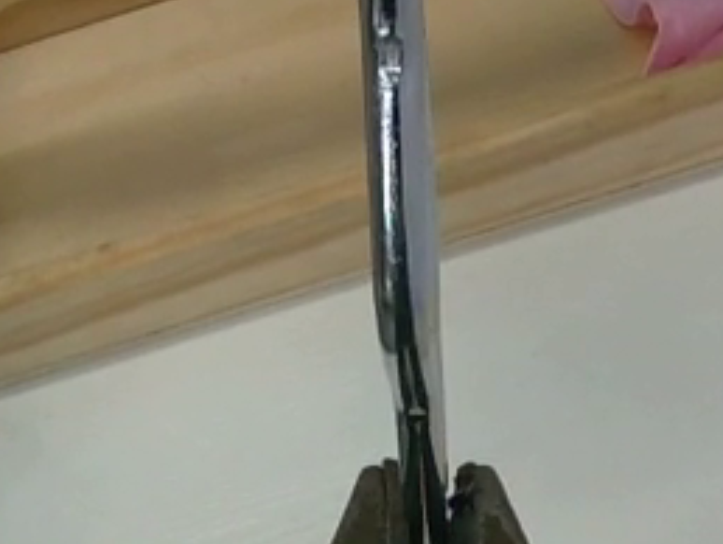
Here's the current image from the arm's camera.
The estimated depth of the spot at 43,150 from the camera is 22.6 in.
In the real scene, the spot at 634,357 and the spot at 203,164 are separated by 9.2 in, point to point.
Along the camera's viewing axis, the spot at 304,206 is 17.6 in out.
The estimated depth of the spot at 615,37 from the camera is 20.7 in.
